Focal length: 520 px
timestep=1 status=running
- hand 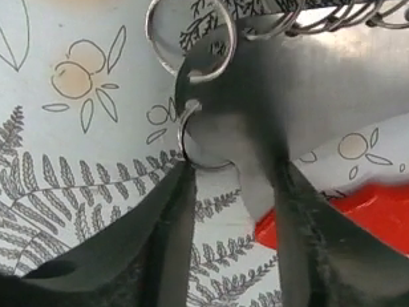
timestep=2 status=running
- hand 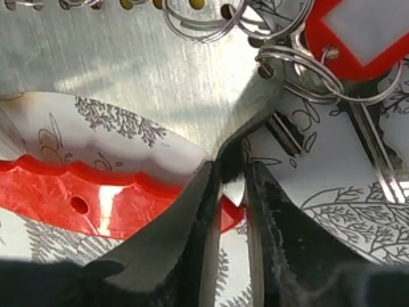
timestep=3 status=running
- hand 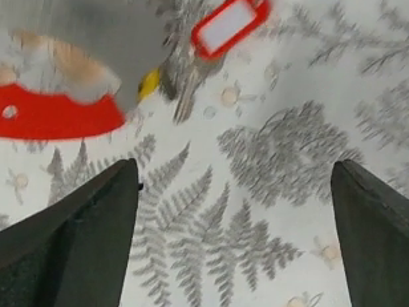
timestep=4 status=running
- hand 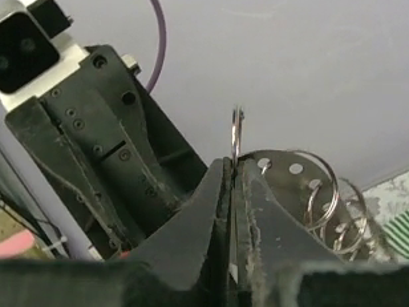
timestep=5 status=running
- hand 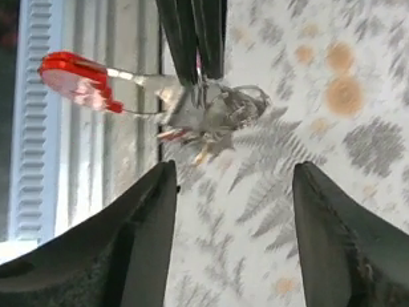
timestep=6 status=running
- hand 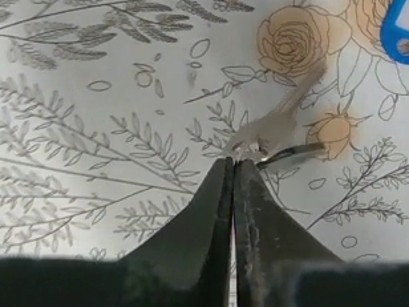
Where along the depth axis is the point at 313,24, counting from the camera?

18.3 cm

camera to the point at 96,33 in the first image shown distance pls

13.1 cm

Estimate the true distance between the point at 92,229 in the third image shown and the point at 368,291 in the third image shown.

6.1 cm

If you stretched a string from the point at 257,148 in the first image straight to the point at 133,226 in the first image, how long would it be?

5.9 cm

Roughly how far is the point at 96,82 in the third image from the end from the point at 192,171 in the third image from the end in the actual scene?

7.1 cm

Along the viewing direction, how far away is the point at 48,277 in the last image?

3.6 cm

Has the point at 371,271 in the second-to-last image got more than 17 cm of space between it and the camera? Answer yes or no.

No

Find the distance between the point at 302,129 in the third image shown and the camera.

26.6 cm

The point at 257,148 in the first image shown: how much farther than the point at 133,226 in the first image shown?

5.0 cm

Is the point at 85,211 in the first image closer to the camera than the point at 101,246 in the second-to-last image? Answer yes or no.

No

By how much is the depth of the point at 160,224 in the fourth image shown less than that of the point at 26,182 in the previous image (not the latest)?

19.0 cm

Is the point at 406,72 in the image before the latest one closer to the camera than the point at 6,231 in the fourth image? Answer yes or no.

Yes

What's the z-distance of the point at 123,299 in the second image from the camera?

4.3 cm

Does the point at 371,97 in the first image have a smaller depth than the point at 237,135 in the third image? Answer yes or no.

Yes

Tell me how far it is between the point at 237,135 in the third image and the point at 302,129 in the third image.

3.5 cm

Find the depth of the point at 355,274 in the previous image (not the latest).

7.5 cm

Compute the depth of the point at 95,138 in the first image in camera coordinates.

14.8 cm

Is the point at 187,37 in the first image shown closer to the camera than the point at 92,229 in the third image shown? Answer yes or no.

No

